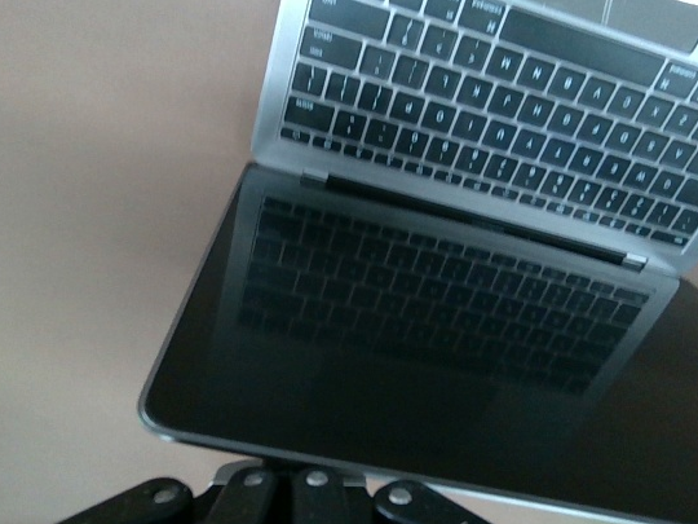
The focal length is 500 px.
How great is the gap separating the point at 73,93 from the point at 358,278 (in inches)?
7.84

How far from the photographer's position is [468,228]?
0.308m

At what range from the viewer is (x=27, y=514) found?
44.5 cm

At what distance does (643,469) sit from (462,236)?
6.24 inches

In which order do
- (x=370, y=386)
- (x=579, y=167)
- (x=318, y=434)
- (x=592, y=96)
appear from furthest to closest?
(x=579, y=167) → (x=592, y=96) → (x=370, y=386) → (x=318, y=434)

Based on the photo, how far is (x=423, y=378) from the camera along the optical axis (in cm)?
16.5

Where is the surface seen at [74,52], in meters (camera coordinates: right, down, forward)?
(-0.149, -0.114, 0.262)

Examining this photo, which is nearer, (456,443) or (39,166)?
(456,443)

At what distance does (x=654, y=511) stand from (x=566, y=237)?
0.689 ft

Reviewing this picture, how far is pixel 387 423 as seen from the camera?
0.142 meters

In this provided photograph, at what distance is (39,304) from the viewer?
0.338 m

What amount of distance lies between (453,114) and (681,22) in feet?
0.410

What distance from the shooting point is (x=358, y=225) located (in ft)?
0.859

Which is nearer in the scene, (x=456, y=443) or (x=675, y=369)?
(x=456, y=443)

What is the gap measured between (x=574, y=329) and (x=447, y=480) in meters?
0.126

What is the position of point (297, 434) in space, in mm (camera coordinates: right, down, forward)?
(-13, 44, 129)

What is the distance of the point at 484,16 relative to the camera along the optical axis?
0.258 m

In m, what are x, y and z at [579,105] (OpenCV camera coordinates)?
(0.130, -0.088, 0.285)

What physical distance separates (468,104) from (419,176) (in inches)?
1.93

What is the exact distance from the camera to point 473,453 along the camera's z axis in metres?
0.141

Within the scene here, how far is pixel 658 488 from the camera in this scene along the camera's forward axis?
0.495 feet

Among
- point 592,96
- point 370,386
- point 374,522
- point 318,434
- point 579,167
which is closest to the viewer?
point 374,522

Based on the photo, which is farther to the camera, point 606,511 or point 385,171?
point 385,171
